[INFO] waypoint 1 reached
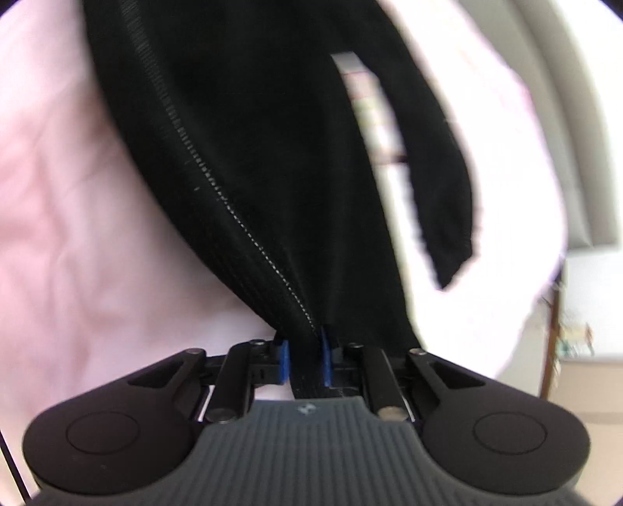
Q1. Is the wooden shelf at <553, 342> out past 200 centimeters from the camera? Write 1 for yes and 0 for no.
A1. 0

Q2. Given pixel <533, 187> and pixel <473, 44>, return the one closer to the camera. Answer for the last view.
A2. Pixel <473, 44>.

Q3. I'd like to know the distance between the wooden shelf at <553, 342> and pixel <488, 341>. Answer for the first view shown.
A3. 93.3 centimeters.

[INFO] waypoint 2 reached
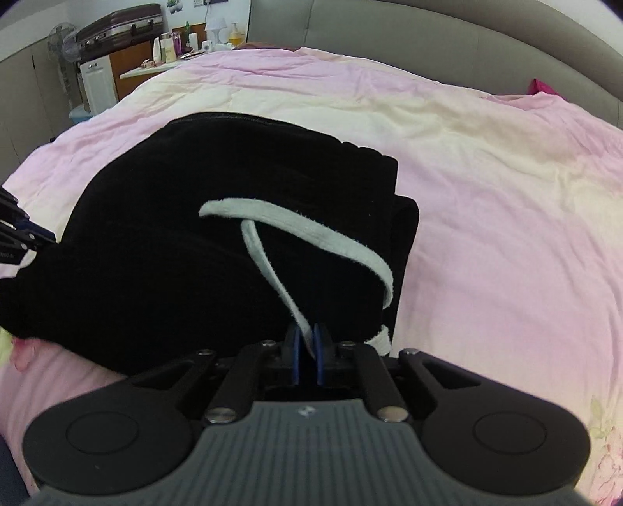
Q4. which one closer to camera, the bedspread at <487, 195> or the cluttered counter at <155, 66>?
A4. The bedspread.

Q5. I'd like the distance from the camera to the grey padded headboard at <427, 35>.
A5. 68.6 centimeters.

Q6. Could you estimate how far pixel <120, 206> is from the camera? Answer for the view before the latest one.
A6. 13.7 centimeters.

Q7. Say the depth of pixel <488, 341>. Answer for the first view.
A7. 39.1 centimeters.

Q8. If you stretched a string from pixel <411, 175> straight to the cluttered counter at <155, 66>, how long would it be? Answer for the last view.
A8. 142.0 centimeters.

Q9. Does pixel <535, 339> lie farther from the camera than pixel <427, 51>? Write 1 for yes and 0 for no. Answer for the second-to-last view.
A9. 1

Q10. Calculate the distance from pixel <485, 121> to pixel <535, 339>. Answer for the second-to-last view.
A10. 94.2 centimeters.

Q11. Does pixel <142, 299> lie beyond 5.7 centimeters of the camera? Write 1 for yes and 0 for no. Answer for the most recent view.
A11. 1

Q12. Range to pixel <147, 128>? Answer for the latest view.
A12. 40.9 centimeters.

